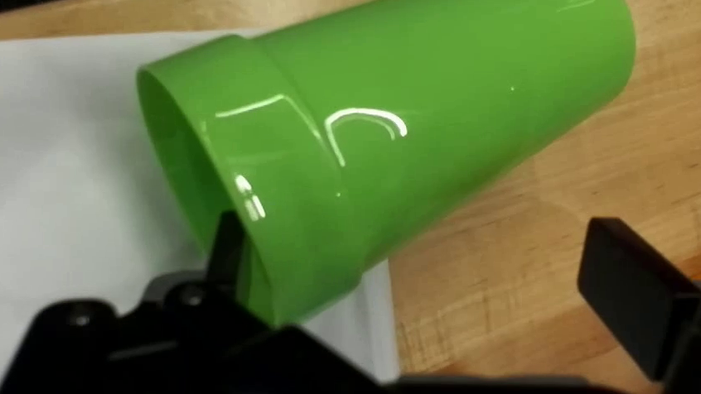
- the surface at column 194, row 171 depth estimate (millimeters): 208
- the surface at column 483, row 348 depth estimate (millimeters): 273
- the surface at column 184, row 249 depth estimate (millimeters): 223
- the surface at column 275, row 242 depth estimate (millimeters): 149
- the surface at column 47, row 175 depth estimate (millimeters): 204
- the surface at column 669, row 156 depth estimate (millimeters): 301
